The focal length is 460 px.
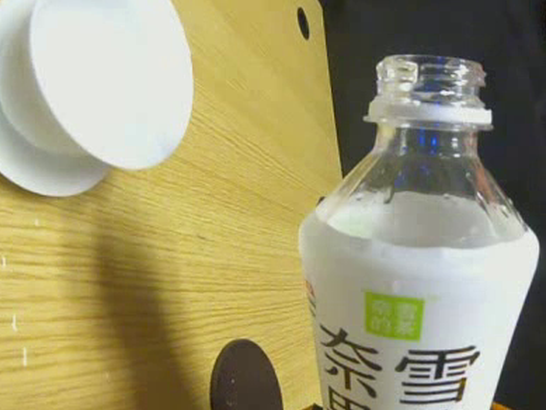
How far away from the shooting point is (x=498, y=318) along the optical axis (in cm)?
8.4

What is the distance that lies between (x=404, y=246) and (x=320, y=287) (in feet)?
0.076

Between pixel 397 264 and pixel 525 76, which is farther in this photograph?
pixel 525 76

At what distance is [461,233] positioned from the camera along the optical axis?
8.2 centimetres

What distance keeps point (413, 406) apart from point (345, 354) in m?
0.021

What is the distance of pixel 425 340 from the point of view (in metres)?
0.083

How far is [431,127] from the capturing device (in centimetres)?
8.9

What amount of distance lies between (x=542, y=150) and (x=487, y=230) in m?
0.505

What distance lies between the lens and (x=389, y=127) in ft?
0.310

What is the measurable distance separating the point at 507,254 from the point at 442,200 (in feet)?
0.061

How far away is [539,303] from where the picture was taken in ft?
1.476

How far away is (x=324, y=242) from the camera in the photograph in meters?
0.092

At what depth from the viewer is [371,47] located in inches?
23.99

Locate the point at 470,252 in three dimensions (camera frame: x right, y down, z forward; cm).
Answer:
(3.8, 1.0, 7.9)

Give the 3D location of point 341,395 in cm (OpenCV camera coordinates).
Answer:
(1.5, 5.4, 10.2)

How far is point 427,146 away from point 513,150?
0.496 metres

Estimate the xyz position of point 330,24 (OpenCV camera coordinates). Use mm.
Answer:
(75, -318, 645)

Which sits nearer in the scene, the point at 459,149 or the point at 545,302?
the point at 459,149

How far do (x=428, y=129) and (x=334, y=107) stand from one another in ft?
1.815

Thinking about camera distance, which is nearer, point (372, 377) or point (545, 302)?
point (372, 377)

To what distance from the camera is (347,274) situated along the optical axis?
8.7 cm
